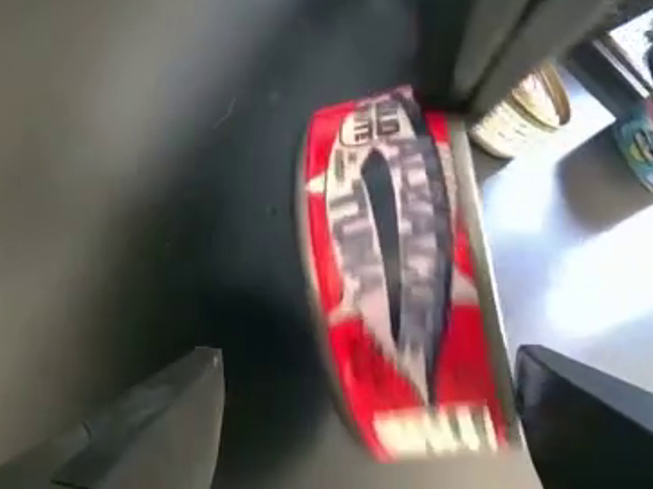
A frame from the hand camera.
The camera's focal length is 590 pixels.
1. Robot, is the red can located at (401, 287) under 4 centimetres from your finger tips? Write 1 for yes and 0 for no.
1
